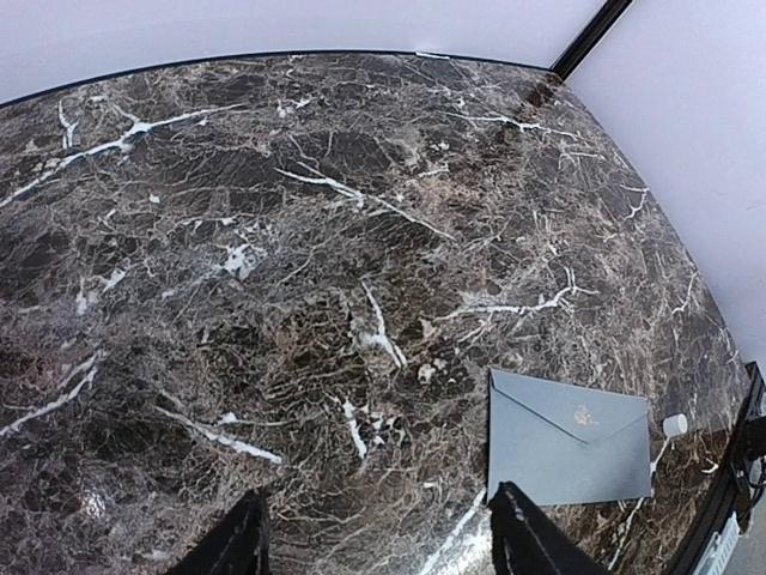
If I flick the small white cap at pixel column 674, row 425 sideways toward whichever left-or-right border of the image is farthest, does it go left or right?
left
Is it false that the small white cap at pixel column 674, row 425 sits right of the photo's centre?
no
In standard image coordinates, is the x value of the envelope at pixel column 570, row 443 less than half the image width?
no
